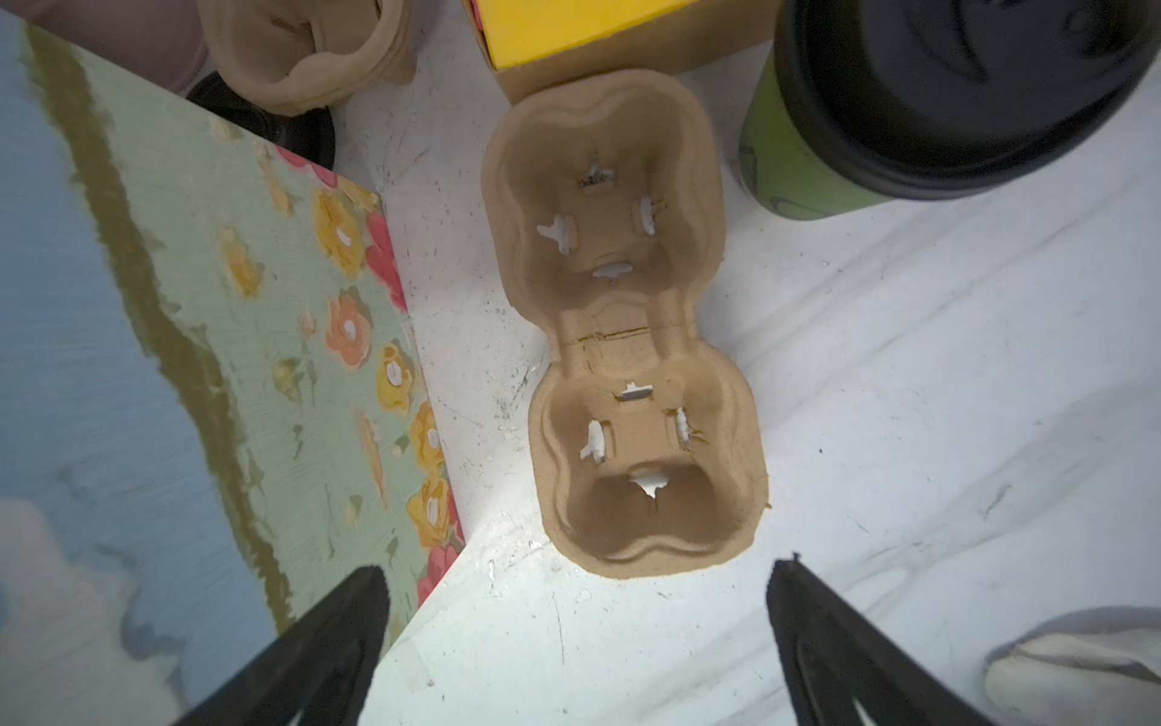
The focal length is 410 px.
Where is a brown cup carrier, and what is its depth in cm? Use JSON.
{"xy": [602, 177], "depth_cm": 22.5}
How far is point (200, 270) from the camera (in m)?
0.128
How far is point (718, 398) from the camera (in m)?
0.190
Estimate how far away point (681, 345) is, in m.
0.191
